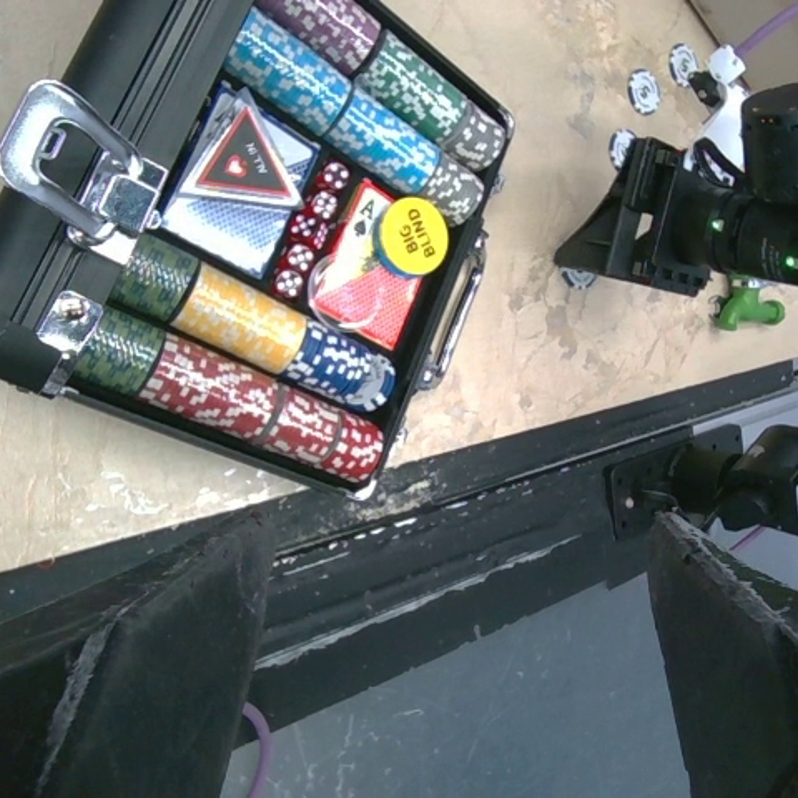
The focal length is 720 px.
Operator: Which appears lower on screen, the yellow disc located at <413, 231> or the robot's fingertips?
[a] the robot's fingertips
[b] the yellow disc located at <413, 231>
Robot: a
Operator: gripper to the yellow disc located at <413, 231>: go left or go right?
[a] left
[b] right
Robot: a
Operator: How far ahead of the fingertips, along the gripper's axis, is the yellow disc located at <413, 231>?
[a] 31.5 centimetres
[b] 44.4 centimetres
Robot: a
